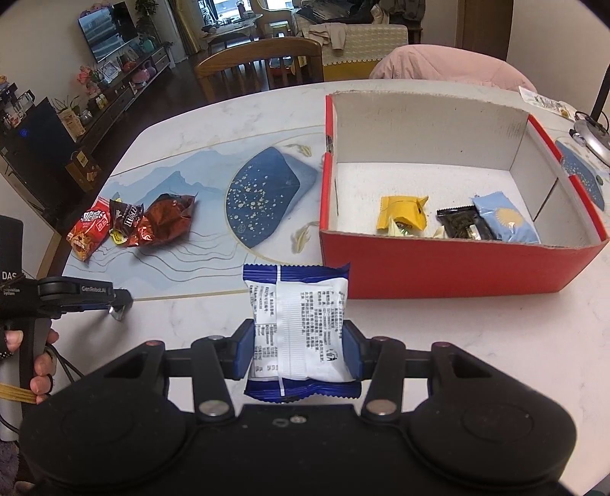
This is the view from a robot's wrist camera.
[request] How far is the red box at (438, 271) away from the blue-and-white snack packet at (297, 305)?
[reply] 12.9 cm.
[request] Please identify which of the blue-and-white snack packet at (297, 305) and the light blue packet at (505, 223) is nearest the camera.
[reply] The blue-and-white snack packet.
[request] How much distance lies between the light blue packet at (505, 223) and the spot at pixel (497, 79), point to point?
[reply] 61.8 cm.
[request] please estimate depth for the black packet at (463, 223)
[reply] 26.2 cm.
